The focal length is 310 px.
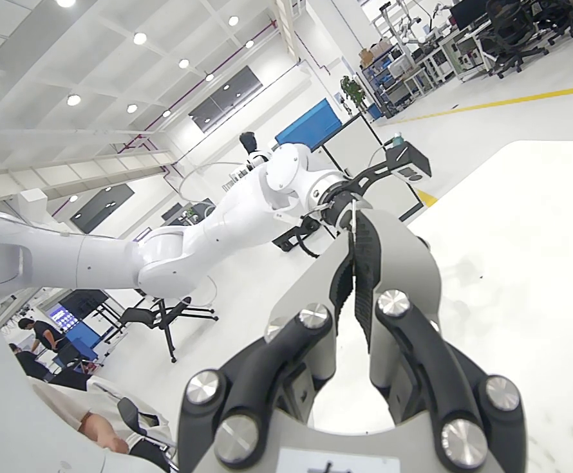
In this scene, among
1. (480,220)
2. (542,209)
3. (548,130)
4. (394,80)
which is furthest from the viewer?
(394,80)

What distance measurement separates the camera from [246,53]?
622.7cm

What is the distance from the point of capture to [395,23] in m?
5.531

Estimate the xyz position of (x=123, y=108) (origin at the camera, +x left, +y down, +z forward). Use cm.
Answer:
(285.5, -228.5, 582.9)

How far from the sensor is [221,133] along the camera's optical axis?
21.534ft

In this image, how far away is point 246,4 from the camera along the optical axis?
5.302 metres

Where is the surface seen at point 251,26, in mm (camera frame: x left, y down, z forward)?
(659, -4115, 6006)

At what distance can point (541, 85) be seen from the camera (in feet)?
8.323

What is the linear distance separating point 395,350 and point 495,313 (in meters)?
0.319

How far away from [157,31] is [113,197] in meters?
3.338

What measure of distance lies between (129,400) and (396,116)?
19.902ft

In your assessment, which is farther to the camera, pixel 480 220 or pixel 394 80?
pixel 394 80

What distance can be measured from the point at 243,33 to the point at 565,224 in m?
7.059

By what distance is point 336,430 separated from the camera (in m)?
0.375

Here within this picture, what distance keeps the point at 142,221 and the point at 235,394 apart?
7.253 m

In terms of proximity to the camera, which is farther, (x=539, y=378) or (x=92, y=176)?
(x=92, y=176)

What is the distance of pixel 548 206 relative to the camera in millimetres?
365

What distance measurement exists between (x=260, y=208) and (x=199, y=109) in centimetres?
680.5

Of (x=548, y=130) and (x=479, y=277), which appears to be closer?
(x=479, y=277)

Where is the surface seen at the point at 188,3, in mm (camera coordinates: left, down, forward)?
(1394, -3350, 4481)

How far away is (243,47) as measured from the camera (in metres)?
6.206

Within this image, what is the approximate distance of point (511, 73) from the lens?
3533mm

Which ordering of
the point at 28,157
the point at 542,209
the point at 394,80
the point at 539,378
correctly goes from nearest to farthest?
1. the point at 539,378
2. the point at 542,209
3. the point at 28,157
4. the point at 394,80
